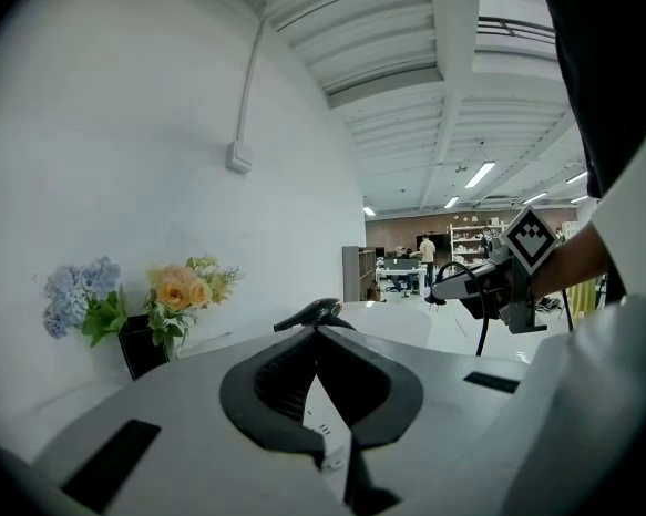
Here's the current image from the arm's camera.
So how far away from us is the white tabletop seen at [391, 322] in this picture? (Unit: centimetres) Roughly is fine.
57

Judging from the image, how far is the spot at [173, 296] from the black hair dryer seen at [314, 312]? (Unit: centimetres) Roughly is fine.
41

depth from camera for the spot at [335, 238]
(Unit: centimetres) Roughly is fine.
132

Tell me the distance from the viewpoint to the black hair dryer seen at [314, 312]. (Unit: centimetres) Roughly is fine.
53

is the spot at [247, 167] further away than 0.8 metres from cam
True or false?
false

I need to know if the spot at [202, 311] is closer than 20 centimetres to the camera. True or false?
false

